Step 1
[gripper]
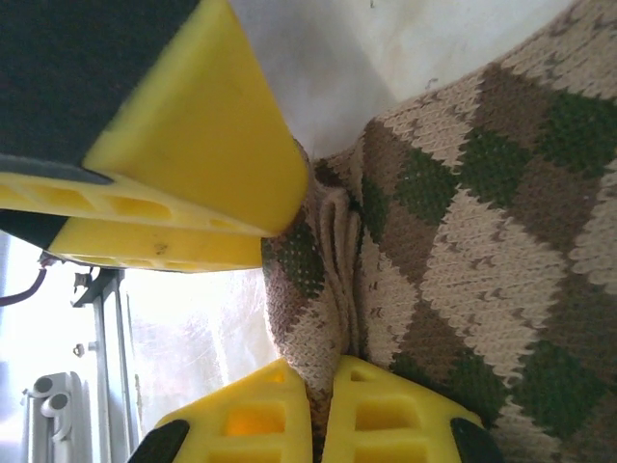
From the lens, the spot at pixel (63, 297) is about 0.312 meters away.
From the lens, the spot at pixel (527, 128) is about 0.068 meters away.
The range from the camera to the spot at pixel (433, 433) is 0.059 meters.
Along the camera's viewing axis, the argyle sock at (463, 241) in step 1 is 0.073 meters out.
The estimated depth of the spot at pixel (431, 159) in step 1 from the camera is 0.081 meters.
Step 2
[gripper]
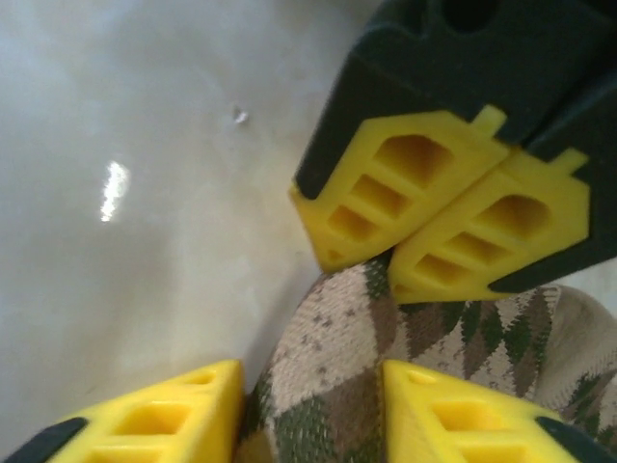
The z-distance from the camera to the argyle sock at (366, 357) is 0.091 meters.
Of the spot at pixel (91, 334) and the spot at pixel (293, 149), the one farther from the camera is the spot at pixel (293, 149).
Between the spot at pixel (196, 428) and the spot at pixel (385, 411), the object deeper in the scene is the spot at pixel (385, 411).
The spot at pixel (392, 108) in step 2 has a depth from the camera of 0.056 meters.
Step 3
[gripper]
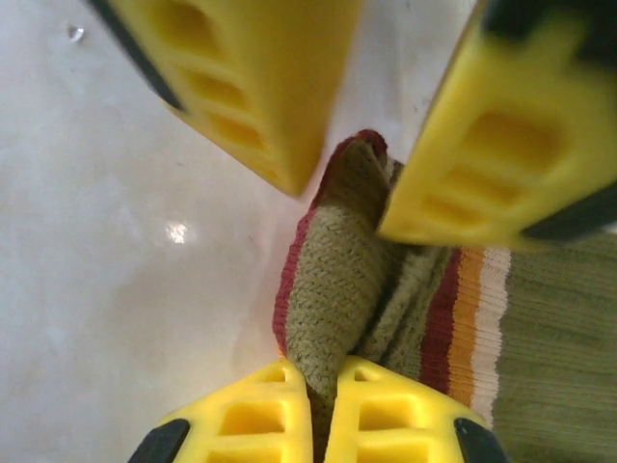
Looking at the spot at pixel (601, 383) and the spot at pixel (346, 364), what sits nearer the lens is the spot at pixel (346, 364).
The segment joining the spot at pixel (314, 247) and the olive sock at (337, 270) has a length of 0.008 meters.
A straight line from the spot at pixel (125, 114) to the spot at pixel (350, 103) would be 0.066 meters long.
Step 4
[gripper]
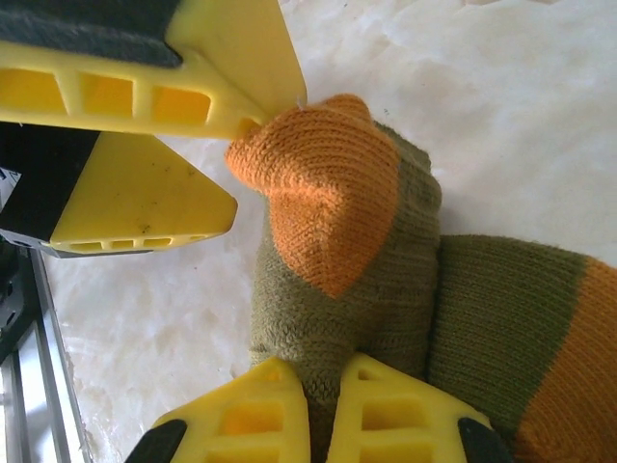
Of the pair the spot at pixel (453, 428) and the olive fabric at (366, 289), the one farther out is the olive fabric at (366, 289).
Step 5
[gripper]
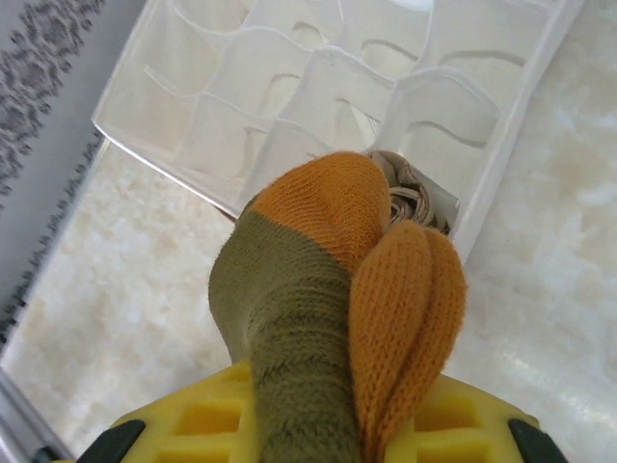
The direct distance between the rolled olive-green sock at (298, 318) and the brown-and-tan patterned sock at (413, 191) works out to 0.179 meters.
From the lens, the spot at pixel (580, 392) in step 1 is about 0.058 meters away.
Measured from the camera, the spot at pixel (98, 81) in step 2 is 0.083 meters away.
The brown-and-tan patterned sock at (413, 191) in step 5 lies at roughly 0.231 meters from the camera.
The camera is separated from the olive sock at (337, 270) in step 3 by 0.089 meters.
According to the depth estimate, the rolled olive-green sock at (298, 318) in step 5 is 0.070 meters from the camera.
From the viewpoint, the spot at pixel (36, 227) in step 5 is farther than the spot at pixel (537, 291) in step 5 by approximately 0.259 meters.
